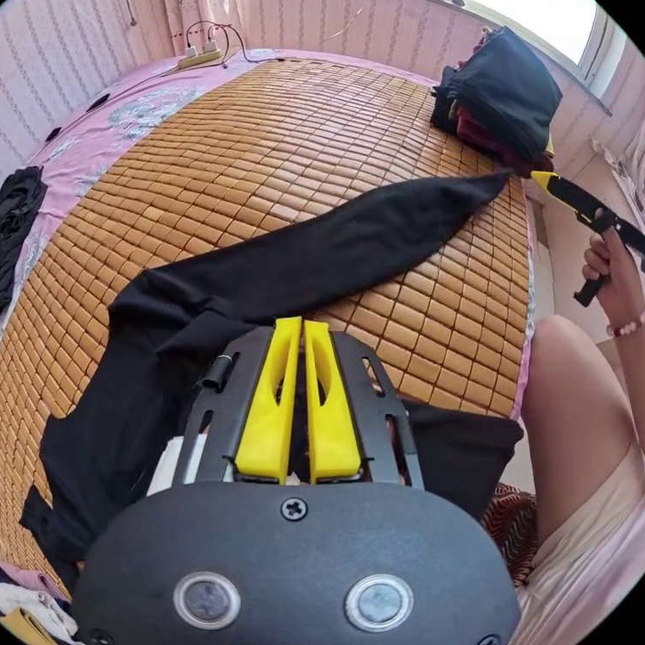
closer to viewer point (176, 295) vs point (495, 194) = point (176, 295)
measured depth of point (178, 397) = 24.0 centimetres
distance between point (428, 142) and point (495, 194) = 18.7 centimetres
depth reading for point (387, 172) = 37.8 centimetres
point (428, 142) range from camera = 42.6 centimetres
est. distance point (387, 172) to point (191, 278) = 37.0 centimetres
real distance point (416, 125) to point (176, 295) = 63.5 centimetres
